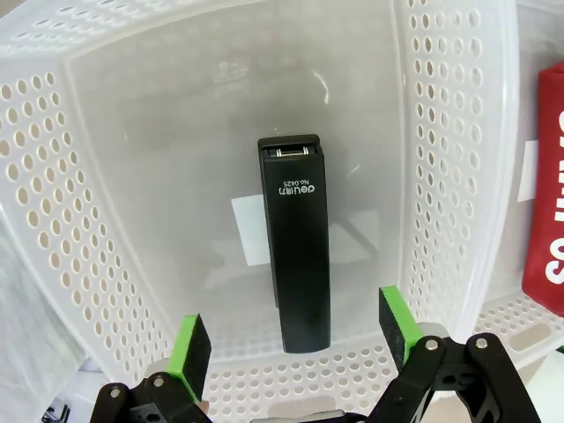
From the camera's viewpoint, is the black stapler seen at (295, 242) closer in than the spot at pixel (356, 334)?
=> yes
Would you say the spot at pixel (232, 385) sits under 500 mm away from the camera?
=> yes
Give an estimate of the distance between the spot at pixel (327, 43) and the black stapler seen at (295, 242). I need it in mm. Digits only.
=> 101
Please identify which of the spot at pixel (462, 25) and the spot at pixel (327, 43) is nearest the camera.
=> spot at pixel (462, 25)
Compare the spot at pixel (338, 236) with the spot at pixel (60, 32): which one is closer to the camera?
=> spot at pixel (60, 32)
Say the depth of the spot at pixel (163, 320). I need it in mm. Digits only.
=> 226
